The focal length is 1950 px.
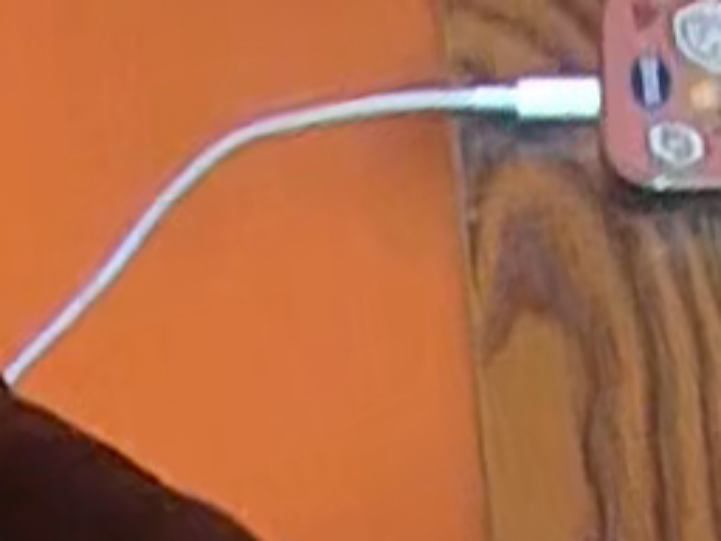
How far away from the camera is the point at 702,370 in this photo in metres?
0.34

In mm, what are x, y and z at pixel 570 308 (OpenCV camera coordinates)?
(39, 7, 360)

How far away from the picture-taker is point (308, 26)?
563 mm

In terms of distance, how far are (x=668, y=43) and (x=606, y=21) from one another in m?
0.01

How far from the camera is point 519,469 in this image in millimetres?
328

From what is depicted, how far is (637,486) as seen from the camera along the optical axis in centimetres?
32.5

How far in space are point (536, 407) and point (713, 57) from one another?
3.69 inches

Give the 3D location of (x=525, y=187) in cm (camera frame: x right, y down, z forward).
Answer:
(3.2, -1.6, 38.3)

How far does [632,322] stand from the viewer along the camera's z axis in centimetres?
35.6

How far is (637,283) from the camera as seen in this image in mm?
362

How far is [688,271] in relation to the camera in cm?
36.5

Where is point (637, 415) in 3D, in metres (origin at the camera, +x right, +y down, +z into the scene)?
(0.048, 0.025, 0.337)

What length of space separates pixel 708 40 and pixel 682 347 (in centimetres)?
7.7

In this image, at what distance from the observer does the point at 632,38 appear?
15.40 inches

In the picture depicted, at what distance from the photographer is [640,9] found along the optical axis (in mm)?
393

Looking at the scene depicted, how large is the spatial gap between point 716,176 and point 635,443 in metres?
0.07
